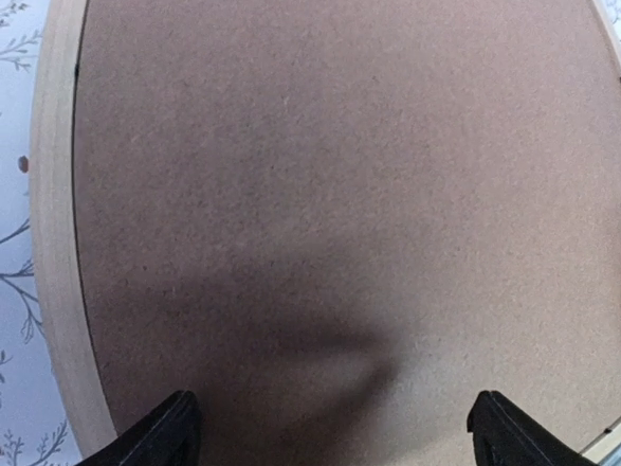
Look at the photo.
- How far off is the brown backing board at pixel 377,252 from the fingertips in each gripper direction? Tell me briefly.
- About 1.4 cm right, 2.7 cm up and 4.7 cm forward.
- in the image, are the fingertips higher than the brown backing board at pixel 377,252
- No.
